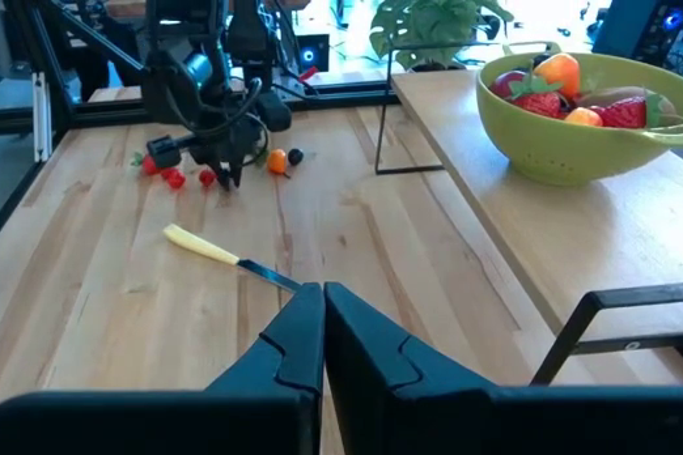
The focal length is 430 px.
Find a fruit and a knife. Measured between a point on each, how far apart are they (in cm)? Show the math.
Fruit: pixel (558, 69), depth ~ 32.2 cm
Knife: pixel (189, 241), depth ~ 51.2 cm
Offset across the image ~ 35.3 cm
Depth offset = 51.2 - 32.2 = 19.0 cm
Total distance = sqrt(offset across the image**2 + depth offset**2) = sqrt(35.3**2 + 19.0**2) = 40.1 cm
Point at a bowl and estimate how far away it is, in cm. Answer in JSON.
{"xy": [560, 152], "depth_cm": 28.9}
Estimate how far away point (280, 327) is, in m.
0.079
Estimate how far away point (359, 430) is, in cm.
7.7
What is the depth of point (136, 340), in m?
0.416
